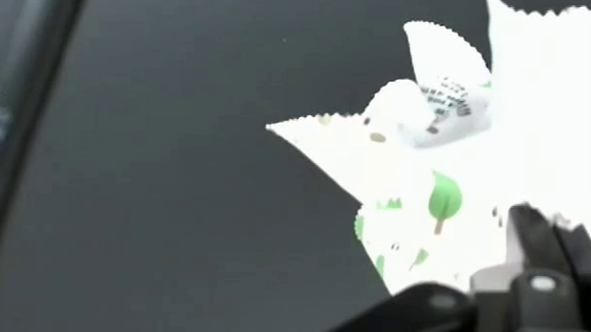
point (131, 24) camera depth ... 50.8 cm
point (270, 142) depth estimate ... 53.3 cm
camera-to-point (312, 192) distance ... 54.7 cm
